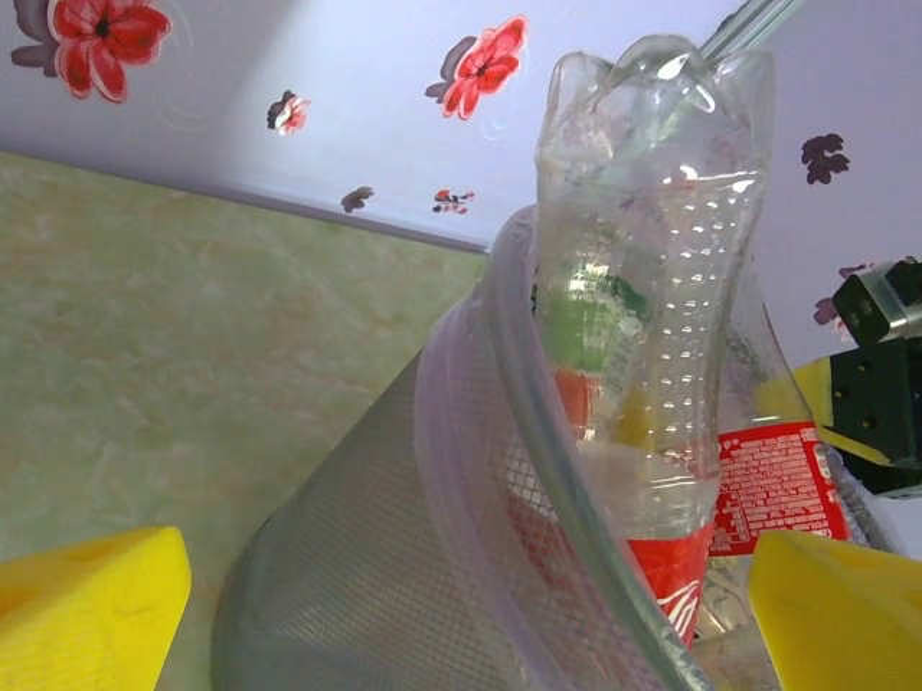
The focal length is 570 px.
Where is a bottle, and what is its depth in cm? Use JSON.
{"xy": [654, 144], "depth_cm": 13.6}
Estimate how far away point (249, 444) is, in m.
0.408
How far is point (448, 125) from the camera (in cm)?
62.4
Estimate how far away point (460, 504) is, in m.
0.169
